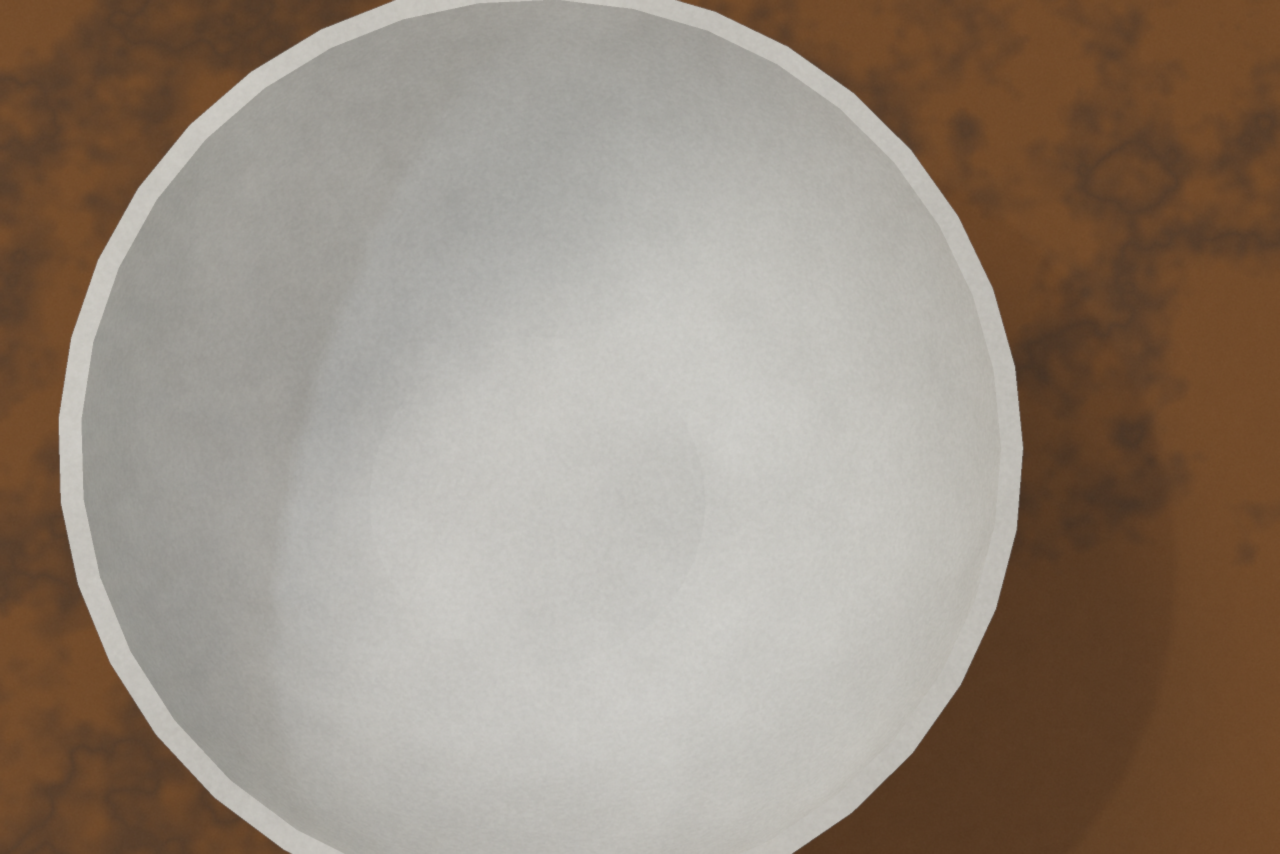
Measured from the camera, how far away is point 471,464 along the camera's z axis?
43.0 centimetres

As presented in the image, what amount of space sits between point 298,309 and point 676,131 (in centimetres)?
6.3

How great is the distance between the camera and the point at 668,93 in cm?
41.4

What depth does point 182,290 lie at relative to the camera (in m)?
0.406

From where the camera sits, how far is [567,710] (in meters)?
0.422

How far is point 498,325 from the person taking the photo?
435mm

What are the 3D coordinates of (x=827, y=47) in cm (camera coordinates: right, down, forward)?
(3.0, -6.1, 45.2)

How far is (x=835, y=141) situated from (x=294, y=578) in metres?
0.103

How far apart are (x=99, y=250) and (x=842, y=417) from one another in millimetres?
118

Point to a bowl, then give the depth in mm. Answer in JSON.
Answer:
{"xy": [540, 439], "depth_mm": 432}

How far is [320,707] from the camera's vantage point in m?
0.411

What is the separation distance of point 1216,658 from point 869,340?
7.5 cm

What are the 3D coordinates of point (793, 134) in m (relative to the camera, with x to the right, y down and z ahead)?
(0.022, -0.042, 0.409)

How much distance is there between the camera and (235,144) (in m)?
0.398

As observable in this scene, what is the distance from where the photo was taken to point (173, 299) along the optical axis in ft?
1.326

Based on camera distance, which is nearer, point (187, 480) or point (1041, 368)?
point (187, 480)
